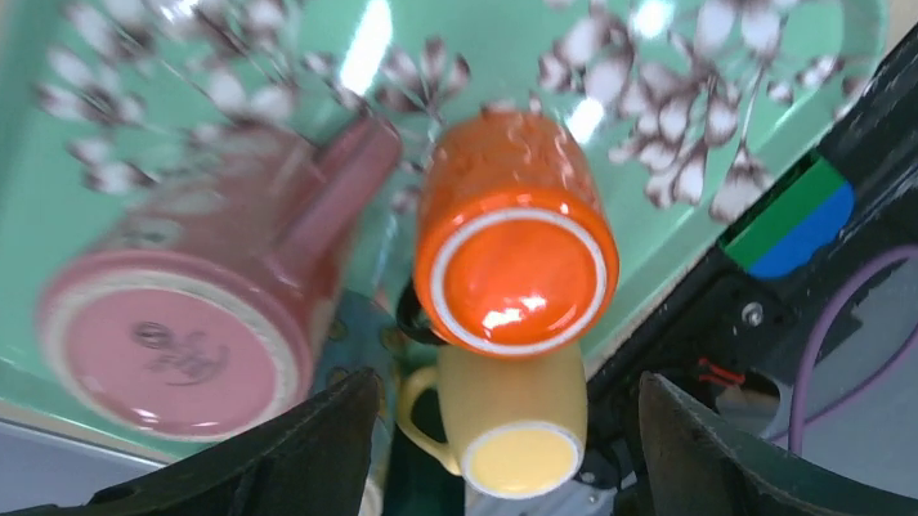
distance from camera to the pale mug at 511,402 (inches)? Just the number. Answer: 9.6
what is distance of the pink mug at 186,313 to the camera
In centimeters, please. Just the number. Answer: 17.4
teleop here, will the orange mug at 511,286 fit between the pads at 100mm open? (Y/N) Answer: Y.
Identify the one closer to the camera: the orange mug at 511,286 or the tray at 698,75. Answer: orange mug
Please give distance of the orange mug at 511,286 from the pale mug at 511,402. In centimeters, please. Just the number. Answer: 5.7
